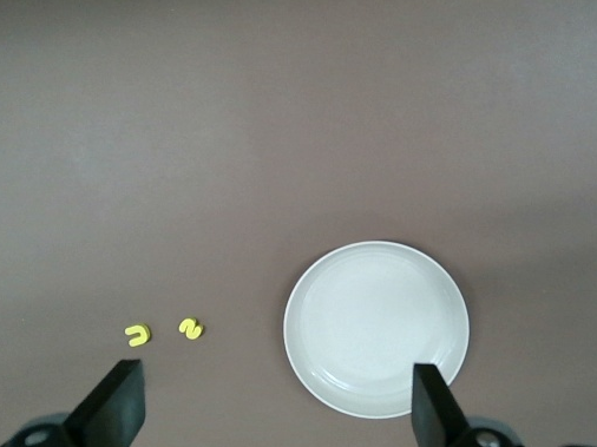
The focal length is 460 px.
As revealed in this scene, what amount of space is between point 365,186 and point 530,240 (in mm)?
187

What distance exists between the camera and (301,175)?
49.8 cm

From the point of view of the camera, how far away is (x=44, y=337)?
0.55 metres

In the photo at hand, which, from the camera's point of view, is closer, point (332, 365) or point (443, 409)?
point (443, 409)

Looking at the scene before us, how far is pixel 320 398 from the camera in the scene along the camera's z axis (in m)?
0.52

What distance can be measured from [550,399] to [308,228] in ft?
1.09

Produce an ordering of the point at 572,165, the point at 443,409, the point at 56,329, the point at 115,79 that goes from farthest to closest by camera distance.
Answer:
1. the point at 56,329
2. the point at 115,79
3. the point at 572,165
4. the point at 443,409

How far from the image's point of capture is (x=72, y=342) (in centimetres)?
55.1

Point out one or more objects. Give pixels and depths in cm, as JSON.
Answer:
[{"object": "beige plate", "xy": [375, 328], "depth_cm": 51.1}]

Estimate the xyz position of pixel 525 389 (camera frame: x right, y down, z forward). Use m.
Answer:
(0.255, 0.186, 0.507)

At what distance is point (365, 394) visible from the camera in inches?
20.47

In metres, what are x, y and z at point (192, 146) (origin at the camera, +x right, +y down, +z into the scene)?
(-0.116, -0.085, 0.505)

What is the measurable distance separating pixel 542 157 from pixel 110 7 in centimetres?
49.3

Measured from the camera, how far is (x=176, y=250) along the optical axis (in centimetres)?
52.3

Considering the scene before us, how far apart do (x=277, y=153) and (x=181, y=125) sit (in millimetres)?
112

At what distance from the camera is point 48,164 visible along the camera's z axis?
0.52m

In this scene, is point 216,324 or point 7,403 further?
point 7,403

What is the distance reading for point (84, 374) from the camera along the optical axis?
0.56 m
